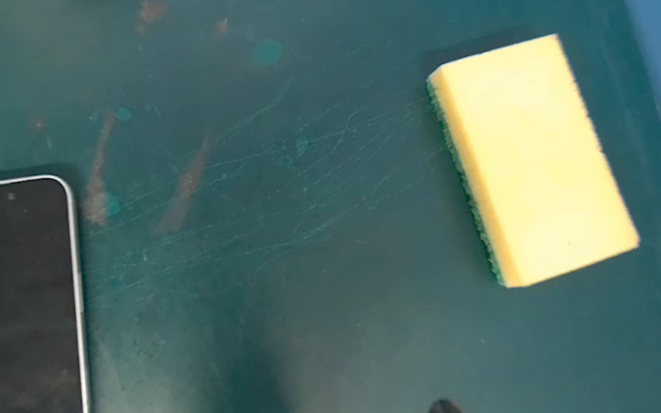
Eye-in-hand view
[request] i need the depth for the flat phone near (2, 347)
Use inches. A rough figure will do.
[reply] Around 7 in.
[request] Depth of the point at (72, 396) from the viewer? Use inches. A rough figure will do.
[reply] Around 8 in.
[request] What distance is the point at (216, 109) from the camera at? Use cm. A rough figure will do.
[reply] Around 24 cm.
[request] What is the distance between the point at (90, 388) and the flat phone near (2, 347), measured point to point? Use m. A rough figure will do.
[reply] Around 0.04 m.
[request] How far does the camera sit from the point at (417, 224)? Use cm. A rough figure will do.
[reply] Around 26 cm.
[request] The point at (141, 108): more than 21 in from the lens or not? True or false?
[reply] False.
